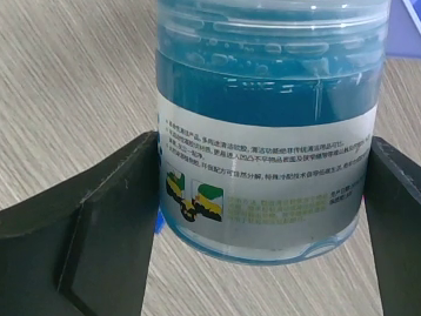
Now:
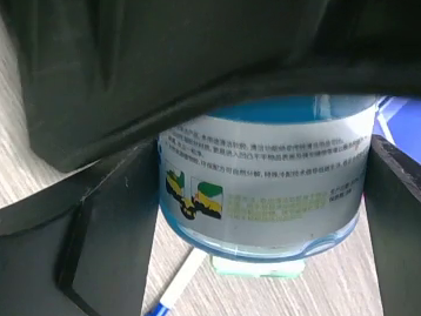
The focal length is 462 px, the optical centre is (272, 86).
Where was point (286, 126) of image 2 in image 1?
moved
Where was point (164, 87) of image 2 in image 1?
moved
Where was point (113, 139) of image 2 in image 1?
moved
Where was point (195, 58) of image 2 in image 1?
moved
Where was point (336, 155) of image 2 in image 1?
moved
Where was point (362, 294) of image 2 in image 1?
hidden
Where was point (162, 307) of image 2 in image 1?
hidden
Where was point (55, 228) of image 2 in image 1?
on the gripper
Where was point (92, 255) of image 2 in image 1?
on the gripper
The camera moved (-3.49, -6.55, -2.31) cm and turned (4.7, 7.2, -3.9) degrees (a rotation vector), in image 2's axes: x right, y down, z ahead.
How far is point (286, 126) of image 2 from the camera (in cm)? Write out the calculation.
In image 1: it moved, so can't triangulate
Estimated depth ≈ 10.6 cm
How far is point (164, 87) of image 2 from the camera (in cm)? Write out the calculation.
In image 1: it moved, so can't triangulate
Estimated depth ≈ 6.9 cm
